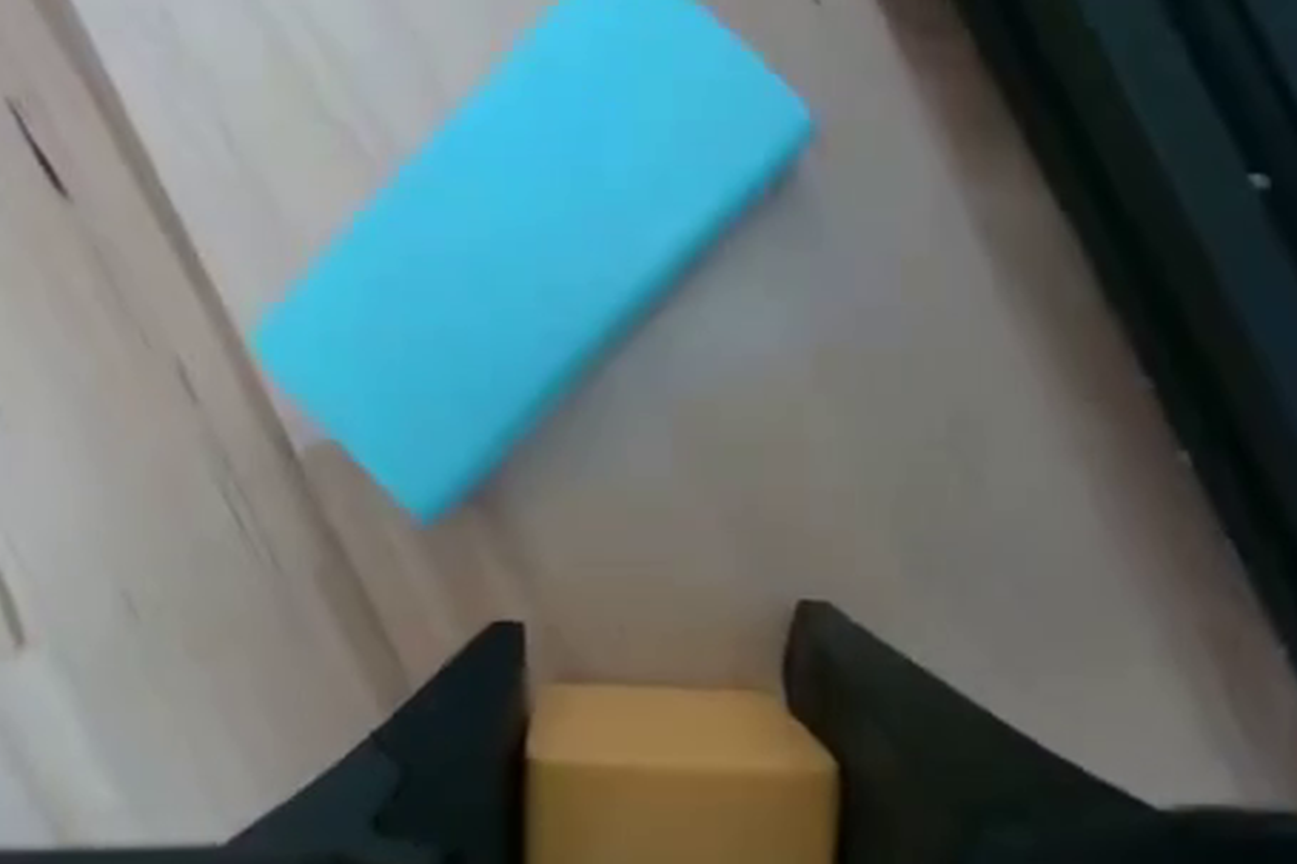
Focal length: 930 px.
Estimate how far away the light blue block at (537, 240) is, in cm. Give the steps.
Actual size ≈ 2.6 cm
Opposite edges: (435, 141), (623, 324)
Size in pixels = √((623 - 435)² + (324 - 141)²) = 262 px
Distance from the camera = focal length × actual size / size in pixels = 930 × 2.6 / 262 = 9.2 cm
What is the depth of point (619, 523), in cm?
10.9
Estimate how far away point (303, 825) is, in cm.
6.1
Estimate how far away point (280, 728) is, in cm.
11.6
